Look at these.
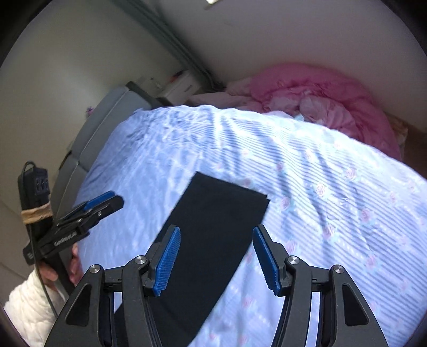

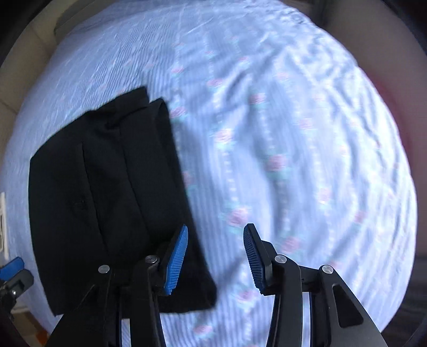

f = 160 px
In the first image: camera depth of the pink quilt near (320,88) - 64.3 centimetres
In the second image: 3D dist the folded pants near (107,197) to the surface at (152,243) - 6.5 centimetres
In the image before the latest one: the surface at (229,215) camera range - 28.1 centimetres
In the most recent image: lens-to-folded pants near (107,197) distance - 13.8 centimetres
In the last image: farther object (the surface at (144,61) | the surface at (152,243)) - The surface at (144,61)
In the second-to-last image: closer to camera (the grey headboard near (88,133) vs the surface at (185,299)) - The surface at (185,299)
